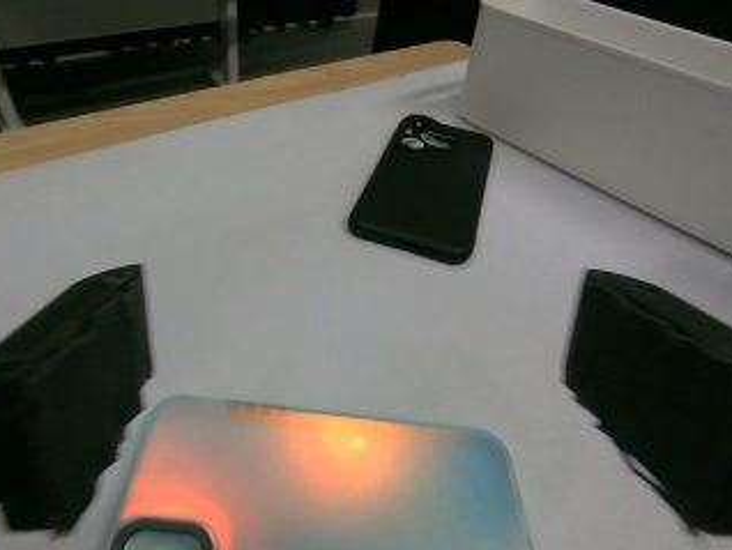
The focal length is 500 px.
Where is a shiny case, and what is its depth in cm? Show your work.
Location: (321, 477)
Opposite edges: (130, 475), (512, 475)
Apparent size = 512 − 130 = 382 px
Physical size ≈ 14.8 cm
Distance = focal length × physical size ÷ apparent size = 500 × 14.8 ÷ 382 = 19.4 cm
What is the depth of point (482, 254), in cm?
30.2
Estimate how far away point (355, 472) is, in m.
0.194
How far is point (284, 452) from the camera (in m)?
0.198
